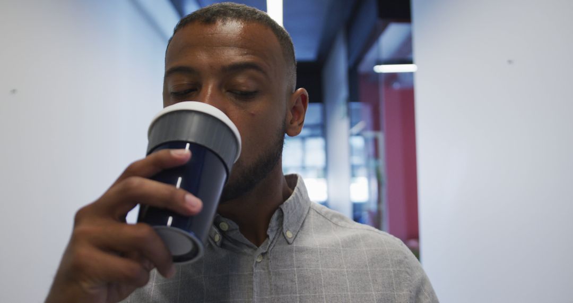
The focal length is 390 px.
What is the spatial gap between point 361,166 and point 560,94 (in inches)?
163

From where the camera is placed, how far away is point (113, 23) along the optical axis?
8.48ft

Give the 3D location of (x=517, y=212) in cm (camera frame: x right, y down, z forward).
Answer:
(81, 21, 136)

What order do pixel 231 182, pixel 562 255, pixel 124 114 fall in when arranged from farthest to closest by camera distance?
pixel 124 114
pixel 562 255
pixel 231 182

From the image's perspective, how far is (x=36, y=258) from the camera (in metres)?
1.79

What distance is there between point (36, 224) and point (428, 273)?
6.43 ft

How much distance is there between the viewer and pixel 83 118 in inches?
86.1

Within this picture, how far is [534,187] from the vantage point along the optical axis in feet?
4.19

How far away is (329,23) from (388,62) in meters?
1.20

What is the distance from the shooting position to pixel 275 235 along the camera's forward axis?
0.88 metres

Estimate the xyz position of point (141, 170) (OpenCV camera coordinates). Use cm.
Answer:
(-17, 2, 45)

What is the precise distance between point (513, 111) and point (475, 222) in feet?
1.60

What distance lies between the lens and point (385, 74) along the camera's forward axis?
4.61 m

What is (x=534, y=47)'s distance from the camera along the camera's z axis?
1.27 m

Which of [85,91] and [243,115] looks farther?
[85,91]

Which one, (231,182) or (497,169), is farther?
(497,169)

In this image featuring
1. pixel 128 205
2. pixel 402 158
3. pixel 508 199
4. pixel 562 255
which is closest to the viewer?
pixel 128 205

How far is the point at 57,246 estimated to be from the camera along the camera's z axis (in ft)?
6.47

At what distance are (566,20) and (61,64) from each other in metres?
2.16

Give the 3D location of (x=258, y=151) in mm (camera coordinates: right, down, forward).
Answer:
(-57, -1, 792)

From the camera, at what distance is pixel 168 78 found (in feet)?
2.67

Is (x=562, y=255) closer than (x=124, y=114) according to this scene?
Yes

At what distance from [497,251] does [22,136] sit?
2.03 meters
